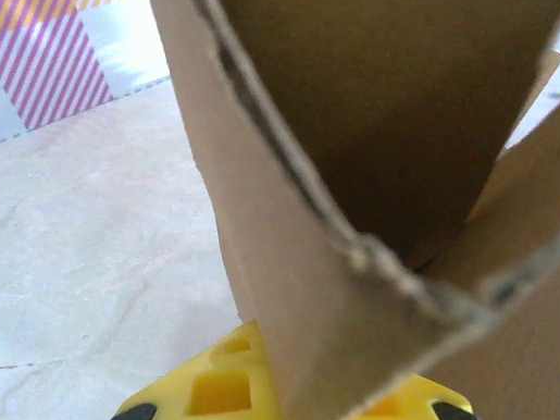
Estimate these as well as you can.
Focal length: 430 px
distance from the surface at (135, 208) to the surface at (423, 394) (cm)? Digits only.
24.2

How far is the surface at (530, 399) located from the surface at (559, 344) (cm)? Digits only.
3.0

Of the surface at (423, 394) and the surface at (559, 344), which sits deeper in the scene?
surface at (559, 344)

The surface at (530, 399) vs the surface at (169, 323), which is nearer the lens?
surface at (530, 399)

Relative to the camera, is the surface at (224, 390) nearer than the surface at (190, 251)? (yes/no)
Yes.

